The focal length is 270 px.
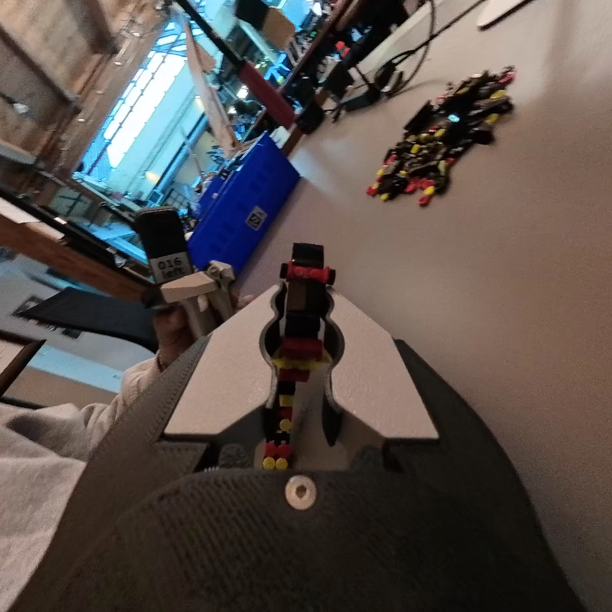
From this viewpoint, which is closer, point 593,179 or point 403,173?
point 593,179

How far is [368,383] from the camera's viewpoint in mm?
77

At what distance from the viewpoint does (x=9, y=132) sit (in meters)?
3.921

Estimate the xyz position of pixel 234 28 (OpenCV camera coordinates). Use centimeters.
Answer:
(-132.8, -506.1, 493.2)

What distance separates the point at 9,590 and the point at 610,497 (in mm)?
336

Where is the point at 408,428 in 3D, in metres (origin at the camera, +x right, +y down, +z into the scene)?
(0.025, 0.030, 0.065)

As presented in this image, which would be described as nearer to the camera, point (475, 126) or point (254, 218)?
point (475, 126)

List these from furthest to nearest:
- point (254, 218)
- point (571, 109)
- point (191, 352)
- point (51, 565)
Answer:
point (254, 218), point (571, 109), point (191, 352), point (51, 565)

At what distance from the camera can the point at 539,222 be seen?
13.6cm

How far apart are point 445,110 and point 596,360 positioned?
0.843ft

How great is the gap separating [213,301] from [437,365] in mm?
187

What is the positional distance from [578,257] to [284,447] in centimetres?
17.7

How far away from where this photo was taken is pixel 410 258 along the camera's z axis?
19.3 cm

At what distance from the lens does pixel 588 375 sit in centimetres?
9.5

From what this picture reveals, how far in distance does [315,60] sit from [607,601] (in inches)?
118.95

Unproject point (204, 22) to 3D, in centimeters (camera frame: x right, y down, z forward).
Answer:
(-48.1, -133.1, 126.7)

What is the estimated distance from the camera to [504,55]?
0.767 ft

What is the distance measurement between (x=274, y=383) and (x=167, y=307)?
20.4 centimetres

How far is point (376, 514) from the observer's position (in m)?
0.047

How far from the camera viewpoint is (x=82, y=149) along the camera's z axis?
4.867 metres

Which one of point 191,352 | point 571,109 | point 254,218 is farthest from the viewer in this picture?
point 254,218

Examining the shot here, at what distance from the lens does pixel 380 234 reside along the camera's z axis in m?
0.235
